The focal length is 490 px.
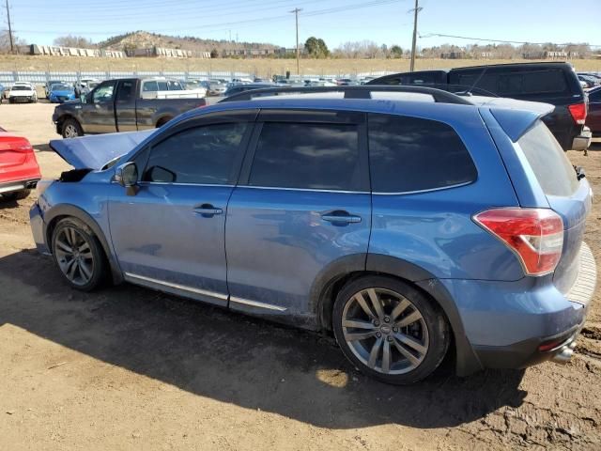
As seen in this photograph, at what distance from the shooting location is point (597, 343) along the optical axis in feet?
11.4

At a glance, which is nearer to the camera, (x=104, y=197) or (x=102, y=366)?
(x=102, y=366)

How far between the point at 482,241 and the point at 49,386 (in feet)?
9.20

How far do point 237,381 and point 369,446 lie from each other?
980mm

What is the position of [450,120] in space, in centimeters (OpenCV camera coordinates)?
(86, -60, 278)

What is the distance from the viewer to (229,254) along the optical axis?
3.42 meters

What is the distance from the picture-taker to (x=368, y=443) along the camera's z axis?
259 centimetres

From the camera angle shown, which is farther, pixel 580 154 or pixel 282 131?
pixel 580 154

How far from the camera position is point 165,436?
2672mm

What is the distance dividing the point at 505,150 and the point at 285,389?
6.30ft

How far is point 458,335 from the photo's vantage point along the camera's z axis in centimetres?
272

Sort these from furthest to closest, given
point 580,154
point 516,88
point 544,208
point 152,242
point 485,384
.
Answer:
point 580,154, point 516,88, point 152,242, point 485,384, point 544,208

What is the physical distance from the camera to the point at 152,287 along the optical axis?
399 centimetres

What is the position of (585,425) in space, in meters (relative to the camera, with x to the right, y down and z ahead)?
(1.56, 1.09, 2.66)

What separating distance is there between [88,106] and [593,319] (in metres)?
13.6

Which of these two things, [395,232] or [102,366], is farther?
[102,366]

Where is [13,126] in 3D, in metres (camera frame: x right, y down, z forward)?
(-11.95, -4.13, 20.23)

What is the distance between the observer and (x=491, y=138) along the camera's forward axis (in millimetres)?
2652

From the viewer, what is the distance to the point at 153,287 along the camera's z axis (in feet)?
13.1

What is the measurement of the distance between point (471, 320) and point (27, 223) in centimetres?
643

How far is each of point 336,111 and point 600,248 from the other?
373 centimetres

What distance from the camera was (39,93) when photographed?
4928 centimetres

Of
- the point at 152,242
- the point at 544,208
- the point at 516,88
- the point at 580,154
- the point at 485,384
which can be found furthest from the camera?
the point at 580,154
